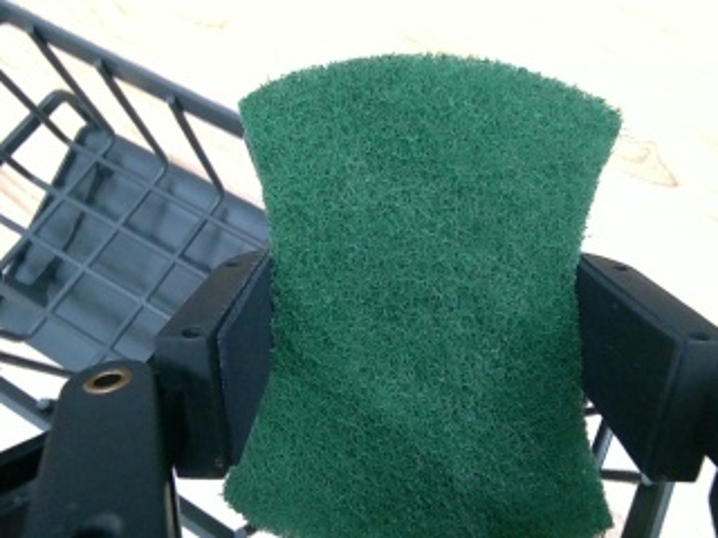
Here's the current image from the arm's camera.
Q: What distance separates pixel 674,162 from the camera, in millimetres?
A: 245
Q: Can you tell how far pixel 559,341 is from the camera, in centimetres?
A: 8
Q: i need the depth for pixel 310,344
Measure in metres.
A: 0.08
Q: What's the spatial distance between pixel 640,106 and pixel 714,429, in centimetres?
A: 25
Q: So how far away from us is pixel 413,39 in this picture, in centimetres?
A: 28
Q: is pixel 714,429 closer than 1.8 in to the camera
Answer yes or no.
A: no
